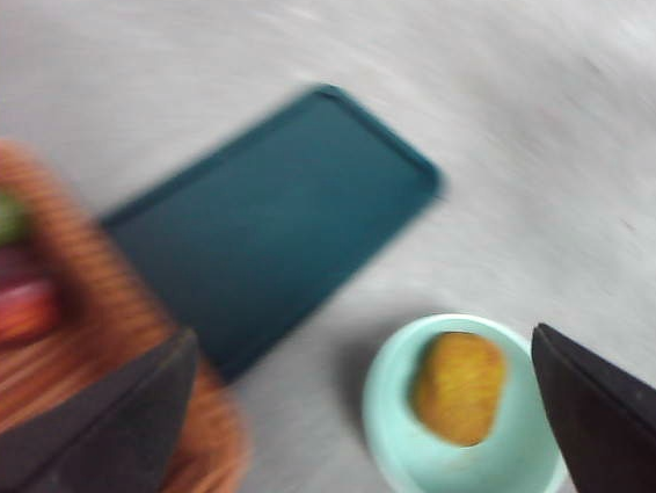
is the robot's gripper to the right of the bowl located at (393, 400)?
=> nope
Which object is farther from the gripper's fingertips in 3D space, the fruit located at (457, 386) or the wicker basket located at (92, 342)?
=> wicker basket
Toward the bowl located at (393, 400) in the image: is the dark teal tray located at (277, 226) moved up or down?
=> down
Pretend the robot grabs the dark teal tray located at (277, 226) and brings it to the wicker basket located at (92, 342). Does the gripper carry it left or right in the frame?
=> left
